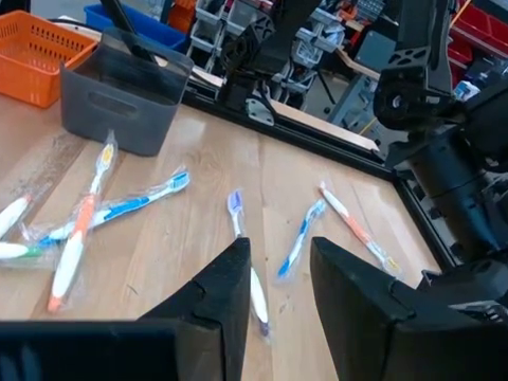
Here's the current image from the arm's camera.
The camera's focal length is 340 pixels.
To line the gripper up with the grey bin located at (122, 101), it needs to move 15.4 cm to the left.
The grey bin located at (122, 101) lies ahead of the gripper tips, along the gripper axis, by 30.6 cm.
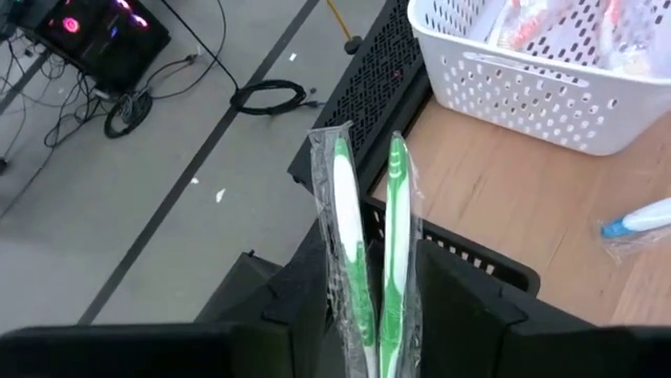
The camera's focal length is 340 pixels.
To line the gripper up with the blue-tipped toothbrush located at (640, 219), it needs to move 16.0 cm to the right.
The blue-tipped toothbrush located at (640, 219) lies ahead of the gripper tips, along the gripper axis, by 7.7 cm.
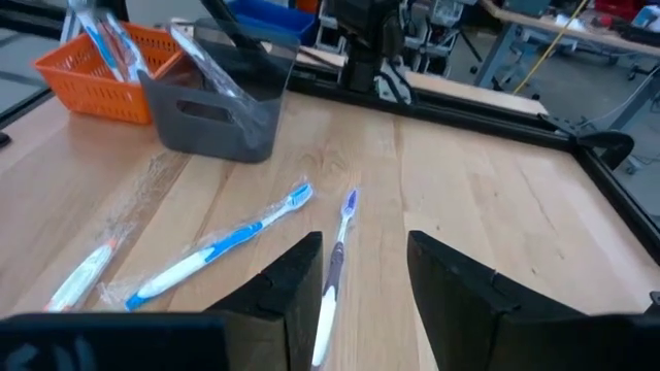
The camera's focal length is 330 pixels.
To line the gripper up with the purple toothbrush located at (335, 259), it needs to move 0.9 cm to the left.
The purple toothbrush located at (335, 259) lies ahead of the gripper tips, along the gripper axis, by 15.8 cm.
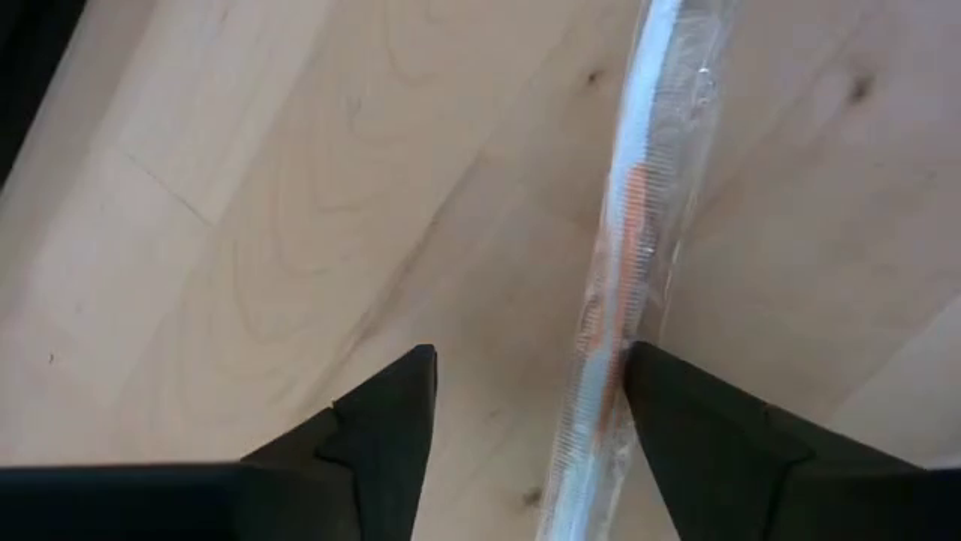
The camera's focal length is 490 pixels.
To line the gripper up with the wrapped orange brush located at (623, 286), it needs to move 1.6 cm to the right.
